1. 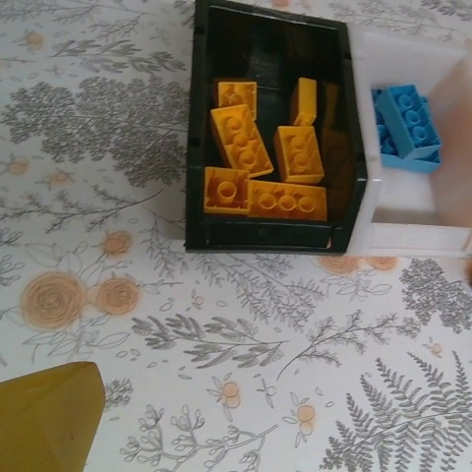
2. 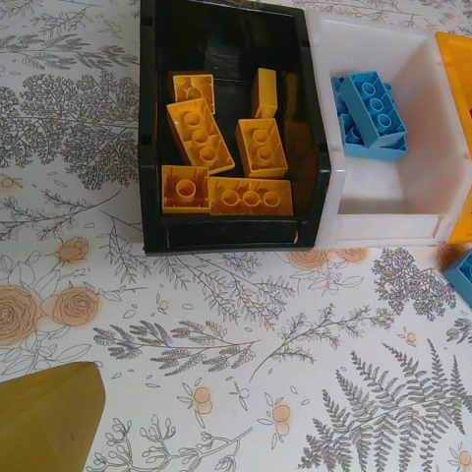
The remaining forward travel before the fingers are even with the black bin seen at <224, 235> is 16.7 cm.
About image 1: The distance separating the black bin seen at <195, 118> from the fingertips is 19.5 cm.
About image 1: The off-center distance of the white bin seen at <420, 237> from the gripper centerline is 10.4 cm right.
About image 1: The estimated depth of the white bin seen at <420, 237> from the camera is 30.3 cm.
